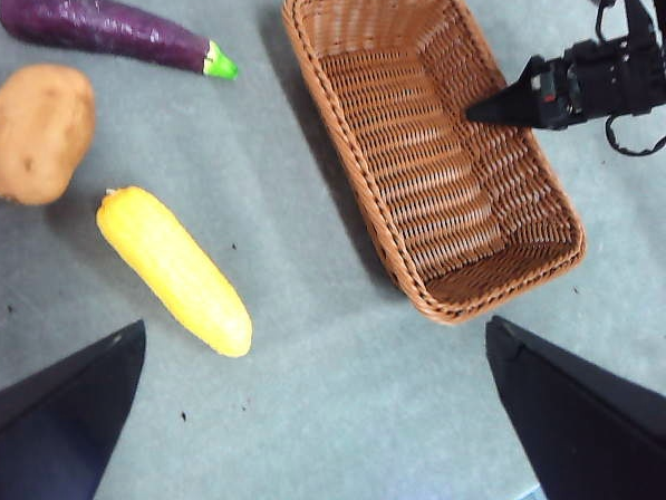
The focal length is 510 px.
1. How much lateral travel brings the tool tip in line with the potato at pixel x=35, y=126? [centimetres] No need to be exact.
17 centimetres to the left.
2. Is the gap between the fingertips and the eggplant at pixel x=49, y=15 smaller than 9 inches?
No.
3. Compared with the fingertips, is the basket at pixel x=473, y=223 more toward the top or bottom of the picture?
Top.
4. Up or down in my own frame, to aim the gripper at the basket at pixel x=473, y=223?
Down.
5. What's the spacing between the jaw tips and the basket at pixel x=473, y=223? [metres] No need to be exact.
0.37 metres.
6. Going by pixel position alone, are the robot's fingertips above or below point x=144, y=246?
Below.
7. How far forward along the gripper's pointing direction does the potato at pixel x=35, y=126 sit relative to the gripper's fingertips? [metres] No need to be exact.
0.19 metres.
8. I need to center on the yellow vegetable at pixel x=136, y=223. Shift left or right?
Left.
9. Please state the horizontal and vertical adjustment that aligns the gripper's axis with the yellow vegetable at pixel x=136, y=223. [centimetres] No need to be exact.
11 centimetres to the left; 3 centimetres down.
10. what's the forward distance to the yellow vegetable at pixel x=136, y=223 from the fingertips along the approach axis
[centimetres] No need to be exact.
18 centimetres.
